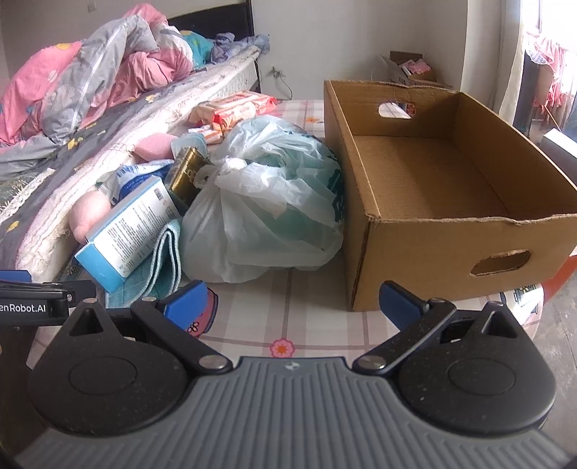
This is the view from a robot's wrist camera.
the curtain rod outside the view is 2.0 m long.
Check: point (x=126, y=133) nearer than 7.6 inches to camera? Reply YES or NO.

NO

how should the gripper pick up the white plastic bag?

pinch a gathered fold and lift gently

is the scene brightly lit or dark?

brightly lit, looks like daylight

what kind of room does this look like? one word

bedroom

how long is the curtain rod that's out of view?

2.0 m

